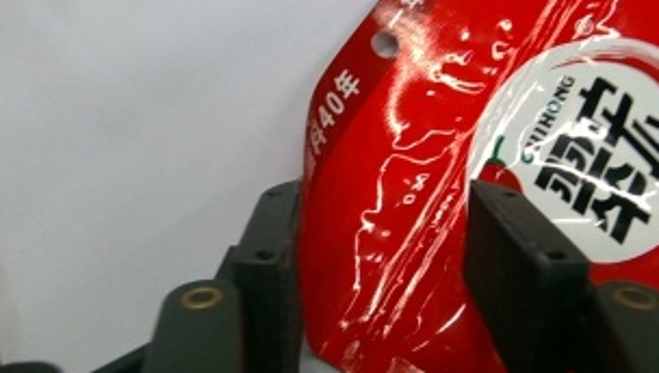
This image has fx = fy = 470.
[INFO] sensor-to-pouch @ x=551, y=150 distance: 12.0 centimetres
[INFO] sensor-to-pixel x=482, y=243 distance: 8.7 centimetres
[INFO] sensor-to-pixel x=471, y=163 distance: 11.8 centimetres
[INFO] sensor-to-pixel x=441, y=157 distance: 11.9 centimetres
